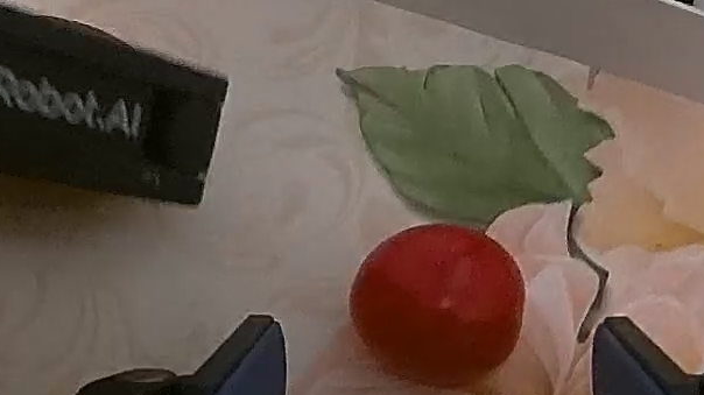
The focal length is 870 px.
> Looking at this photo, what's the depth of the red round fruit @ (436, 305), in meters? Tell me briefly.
The distance from the camera to the red round fruit @ (436, 305) is 0.160 meters.
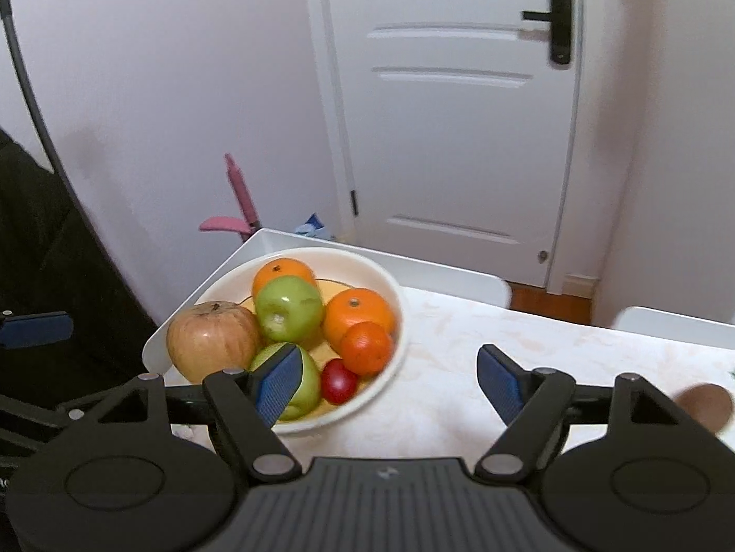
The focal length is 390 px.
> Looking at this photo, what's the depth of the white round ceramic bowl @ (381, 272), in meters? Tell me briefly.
The distance from the camera to the white round ceramic bowl @ (381, 272) is 0.359 meters.
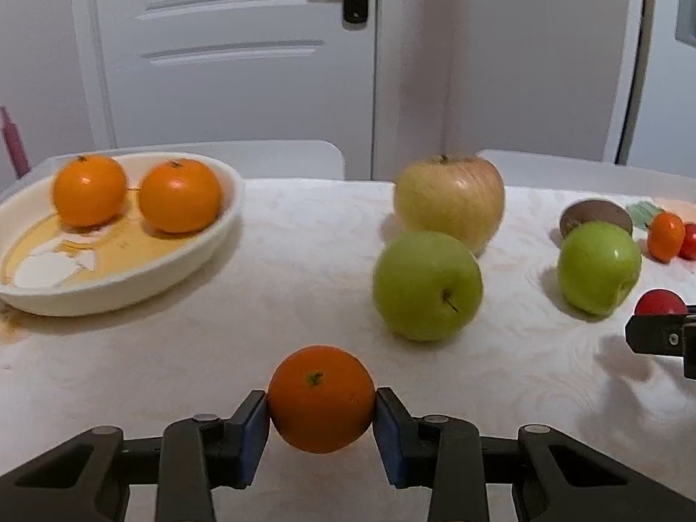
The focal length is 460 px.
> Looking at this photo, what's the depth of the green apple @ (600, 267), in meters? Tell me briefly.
The distance from the camera to the green apple @ (600, 267) is 0.223 meters.
